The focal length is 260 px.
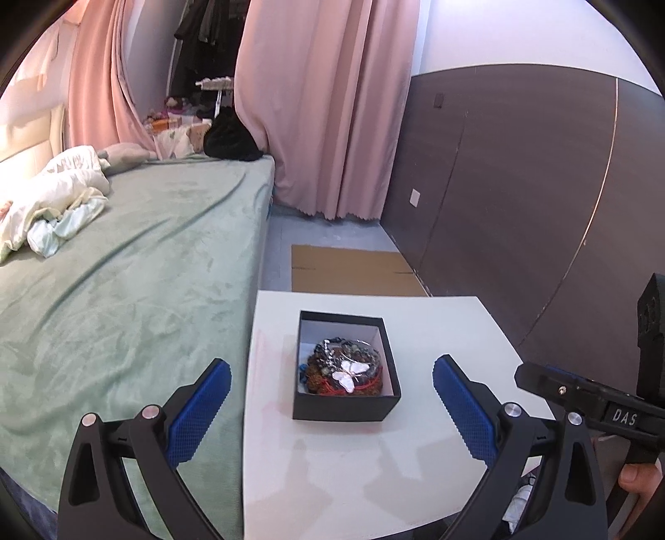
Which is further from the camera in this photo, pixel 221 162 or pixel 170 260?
pixel 221 162

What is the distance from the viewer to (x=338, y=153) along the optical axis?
4.820ft

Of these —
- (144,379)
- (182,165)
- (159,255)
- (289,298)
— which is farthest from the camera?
(182,165)

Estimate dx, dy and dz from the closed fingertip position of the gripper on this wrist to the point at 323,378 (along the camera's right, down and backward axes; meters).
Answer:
(-0.010, 0.069, -0.139)

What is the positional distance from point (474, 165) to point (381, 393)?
104.3 cm

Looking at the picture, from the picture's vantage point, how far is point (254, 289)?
0.481m

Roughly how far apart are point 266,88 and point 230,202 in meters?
0.974

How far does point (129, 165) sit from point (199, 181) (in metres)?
0.780

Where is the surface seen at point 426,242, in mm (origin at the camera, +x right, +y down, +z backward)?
(508, -225, -1302)

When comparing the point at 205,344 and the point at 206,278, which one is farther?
the point at 206,278

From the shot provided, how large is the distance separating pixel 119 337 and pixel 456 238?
1.204 metres

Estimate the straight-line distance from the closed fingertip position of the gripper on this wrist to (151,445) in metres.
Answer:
0.098

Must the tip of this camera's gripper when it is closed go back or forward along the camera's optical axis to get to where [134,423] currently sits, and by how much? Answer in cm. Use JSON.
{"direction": "back", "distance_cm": 7.8}

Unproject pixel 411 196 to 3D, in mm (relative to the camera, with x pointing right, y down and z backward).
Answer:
(486, -538, -1450)

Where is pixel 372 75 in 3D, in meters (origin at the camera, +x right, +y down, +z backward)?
(0.249, -1.296, -1.173)

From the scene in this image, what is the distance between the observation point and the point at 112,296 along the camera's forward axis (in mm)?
325

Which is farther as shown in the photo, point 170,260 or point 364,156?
point 364,156

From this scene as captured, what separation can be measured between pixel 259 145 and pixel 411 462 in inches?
62.39

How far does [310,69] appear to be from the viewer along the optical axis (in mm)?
1160

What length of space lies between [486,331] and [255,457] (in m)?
0.427

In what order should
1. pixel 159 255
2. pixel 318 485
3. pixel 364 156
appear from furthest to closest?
pixel 364 156 → pixel 159 255 → pixel 318 485

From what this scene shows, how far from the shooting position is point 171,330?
0.309 metres

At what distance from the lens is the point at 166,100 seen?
1581mm

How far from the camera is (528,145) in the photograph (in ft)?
1.921

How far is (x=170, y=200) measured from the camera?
2.294ft

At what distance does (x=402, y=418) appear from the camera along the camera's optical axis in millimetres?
267

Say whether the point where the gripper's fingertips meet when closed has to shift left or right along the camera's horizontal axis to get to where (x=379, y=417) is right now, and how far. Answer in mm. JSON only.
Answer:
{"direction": "right", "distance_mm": 52}
